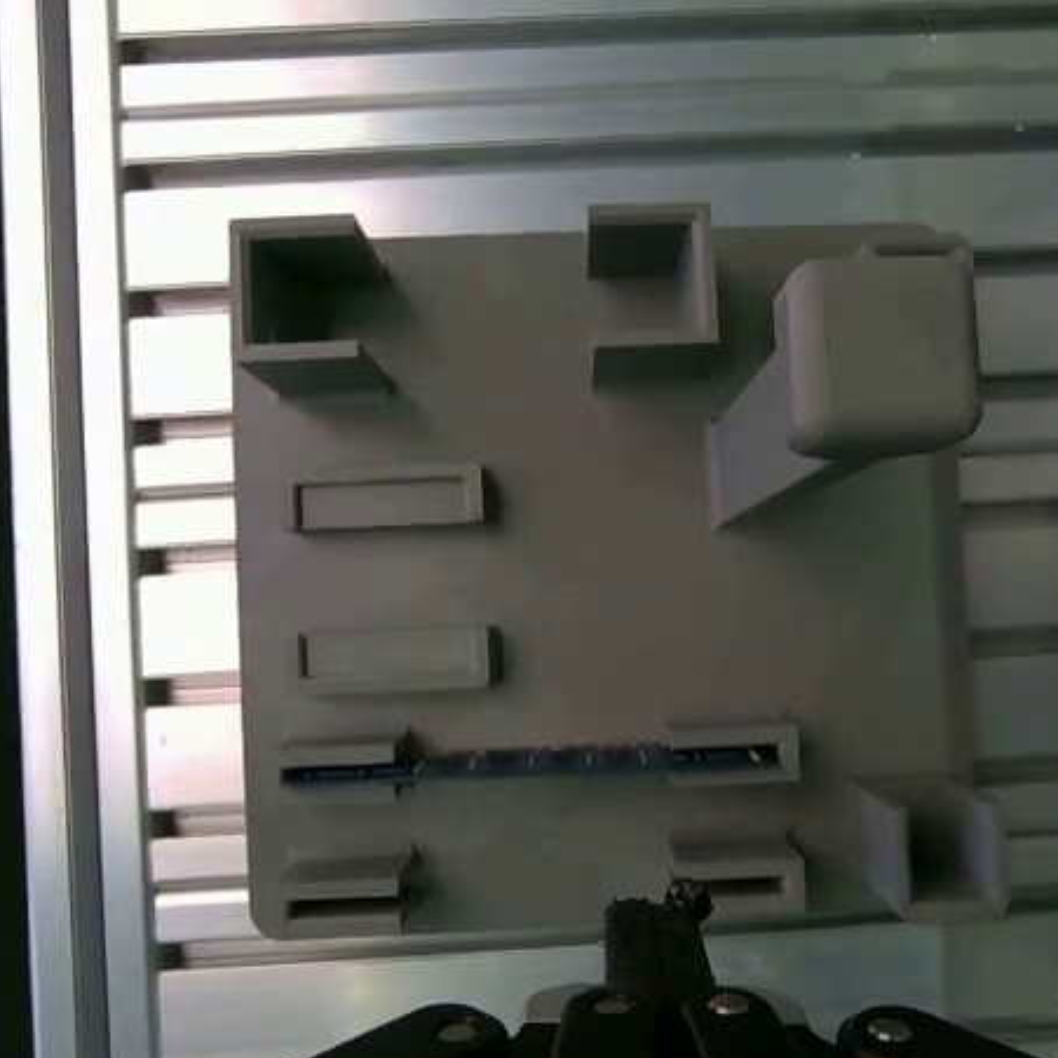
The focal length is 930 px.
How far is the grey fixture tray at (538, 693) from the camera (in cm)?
27.8
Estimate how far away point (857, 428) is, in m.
0.141
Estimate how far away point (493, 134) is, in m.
0.286
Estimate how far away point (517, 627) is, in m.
0.275
